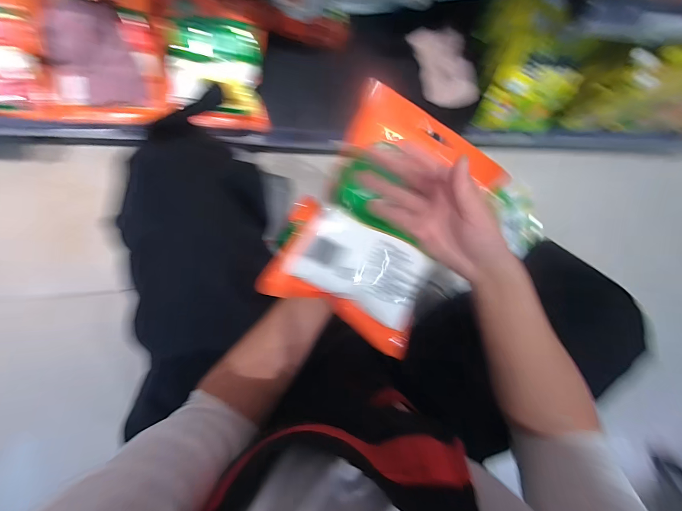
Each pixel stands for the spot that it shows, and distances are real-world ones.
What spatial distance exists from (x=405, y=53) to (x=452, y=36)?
103mm

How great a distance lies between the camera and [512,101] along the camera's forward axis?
1.874ft

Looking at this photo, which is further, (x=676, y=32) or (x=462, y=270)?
(x=676, y=32)

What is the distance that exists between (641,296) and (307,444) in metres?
2.061

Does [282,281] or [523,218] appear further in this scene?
[523,218]

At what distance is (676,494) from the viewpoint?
0.868 metres

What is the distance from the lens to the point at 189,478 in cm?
21.2

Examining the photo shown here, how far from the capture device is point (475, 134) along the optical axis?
0.637m

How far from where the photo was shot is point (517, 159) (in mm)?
810

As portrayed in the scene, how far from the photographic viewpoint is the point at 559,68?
52.2cm

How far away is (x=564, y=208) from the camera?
2.484 feet

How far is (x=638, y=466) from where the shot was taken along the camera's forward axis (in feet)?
3.018

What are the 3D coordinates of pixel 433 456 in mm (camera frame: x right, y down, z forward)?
(74, 160, 231)

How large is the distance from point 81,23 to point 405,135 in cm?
53.6

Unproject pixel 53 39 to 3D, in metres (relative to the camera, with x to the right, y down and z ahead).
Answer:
(-0.444, -0.334, 0.449)

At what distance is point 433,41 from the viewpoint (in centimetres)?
60.1

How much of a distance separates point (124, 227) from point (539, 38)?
26.46 inches

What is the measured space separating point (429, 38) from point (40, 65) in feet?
2.294

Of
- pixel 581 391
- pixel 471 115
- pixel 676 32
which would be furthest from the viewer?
pixel 471 115

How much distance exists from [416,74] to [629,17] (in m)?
0.320

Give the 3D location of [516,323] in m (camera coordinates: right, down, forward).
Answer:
(0.172, 0.066, 0.285)

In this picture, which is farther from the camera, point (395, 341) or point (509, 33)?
point (509, 33)

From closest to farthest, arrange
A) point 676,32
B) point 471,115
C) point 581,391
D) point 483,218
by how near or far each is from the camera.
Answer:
point 483,218 → point 581,391 → point 676,32 → point 471,115
